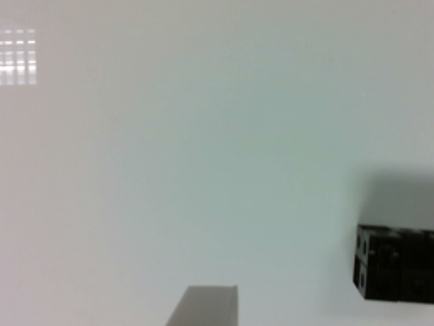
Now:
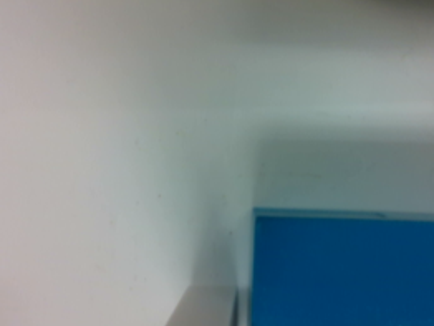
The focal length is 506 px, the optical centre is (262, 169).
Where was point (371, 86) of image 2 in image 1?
out of view
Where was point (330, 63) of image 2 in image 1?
[364, 325]
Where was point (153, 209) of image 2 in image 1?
out of view
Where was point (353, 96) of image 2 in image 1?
out of view
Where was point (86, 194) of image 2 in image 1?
out of view
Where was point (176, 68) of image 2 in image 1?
out of view
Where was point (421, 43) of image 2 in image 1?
[407, 316]
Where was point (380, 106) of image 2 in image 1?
out of view
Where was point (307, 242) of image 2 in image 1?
out of view
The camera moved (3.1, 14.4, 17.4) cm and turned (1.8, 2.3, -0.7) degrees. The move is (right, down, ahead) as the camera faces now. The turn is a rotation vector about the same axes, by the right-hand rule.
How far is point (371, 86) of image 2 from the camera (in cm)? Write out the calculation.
Same point in image 1: out of view, so can't triangulate
Depth ≈ 15.4 cm
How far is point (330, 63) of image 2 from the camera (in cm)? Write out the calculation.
Same point in image 1: (364, 325)
Lens distortion: small
Corrected for the turn = (364, 325) rotated by (-1.8, -2.3, 0.7) degrees = (342, 343)
Shift in y = 343 - 63 = 280 px
Pixels from centre = 343 - 169 = 174 px
Depth = (focal length * move down - pixels from centre * move ahead) / shift = (506 * 14.4 - 174 * 17.4) / 280 = (7286.4 - 3027.6) / 280 = 4258.8 / 280 = 15.2 cm
